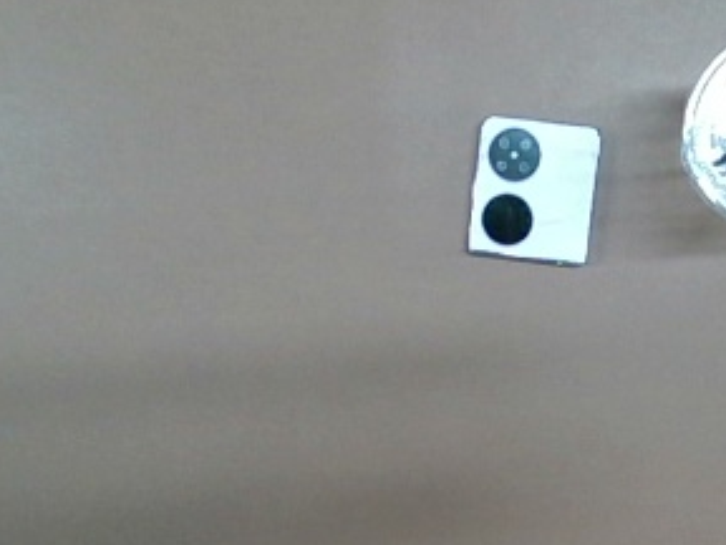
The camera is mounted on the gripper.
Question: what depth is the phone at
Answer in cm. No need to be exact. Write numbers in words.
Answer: sixty-one centimetres

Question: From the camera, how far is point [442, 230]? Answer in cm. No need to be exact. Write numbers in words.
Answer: sixty-three centimetres

